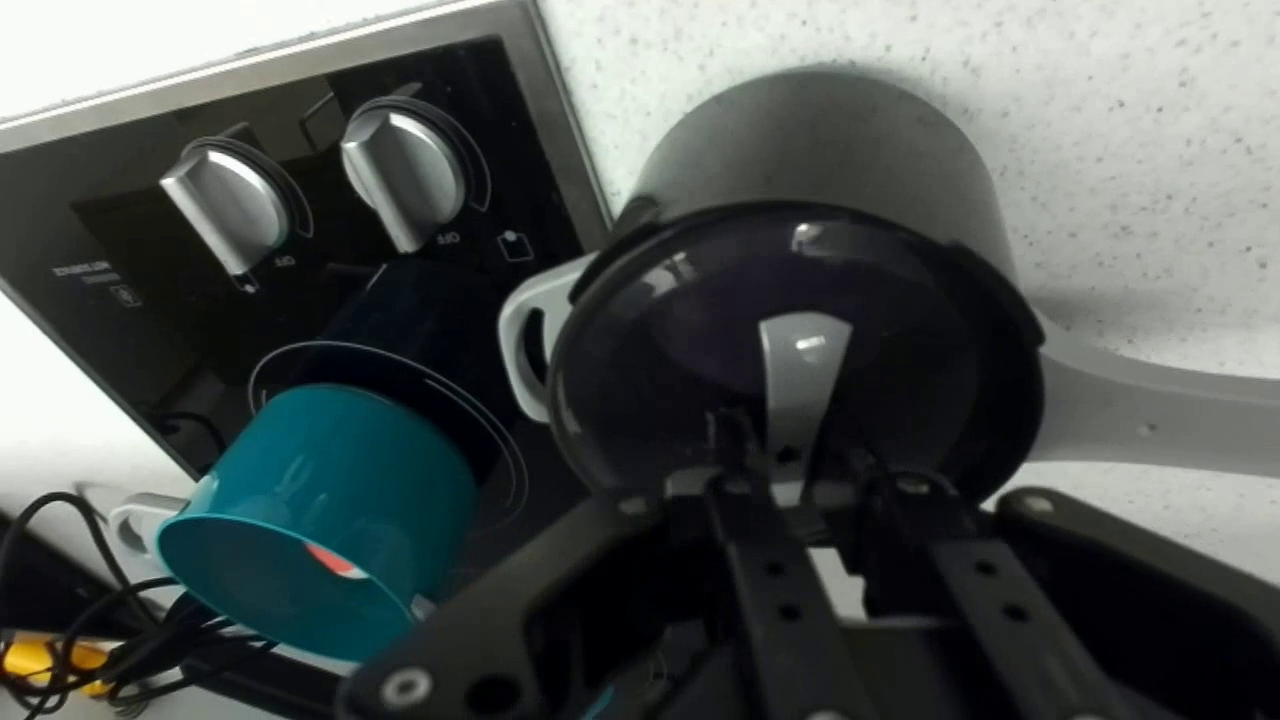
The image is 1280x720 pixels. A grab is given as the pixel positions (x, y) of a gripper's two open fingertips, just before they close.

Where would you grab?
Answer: [[365, 225], [490, 114]]

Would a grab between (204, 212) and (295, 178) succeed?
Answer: Yes

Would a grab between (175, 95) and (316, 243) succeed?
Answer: No

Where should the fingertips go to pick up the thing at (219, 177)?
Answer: [[162, 127], [296, 268]]

